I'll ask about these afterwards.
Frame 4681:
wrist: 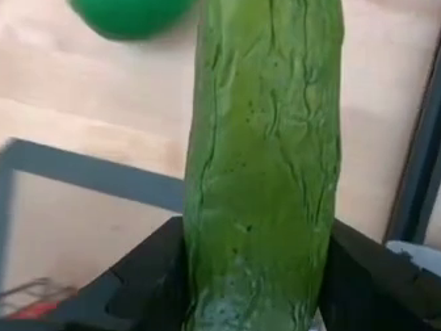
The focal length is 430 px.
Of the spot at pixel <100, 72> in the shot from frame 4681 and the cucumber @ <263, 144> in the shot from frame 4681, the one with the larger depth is the spot at pixel <100, 72> in the shot from frame 4681.
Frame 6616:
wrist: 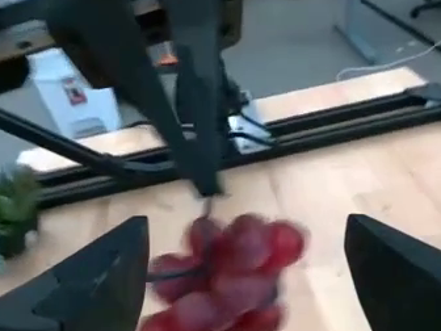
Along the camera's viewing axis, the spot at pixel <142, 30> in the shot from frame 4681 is 264 mm out.
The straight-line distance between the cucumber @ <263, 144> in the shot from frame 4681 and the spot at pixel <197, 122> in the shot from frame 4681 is 14 mm.
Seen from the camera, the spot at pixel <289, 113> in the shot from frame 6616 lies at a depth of 727 mm.
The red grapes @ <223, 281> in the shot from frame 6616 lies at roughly 142 mm from the camera.
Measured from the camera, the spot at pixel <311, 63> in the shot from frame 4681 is 79 mm away.
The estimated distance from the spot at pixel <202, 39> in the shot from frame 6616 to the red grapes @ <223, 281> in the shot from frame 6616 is 83 mm.
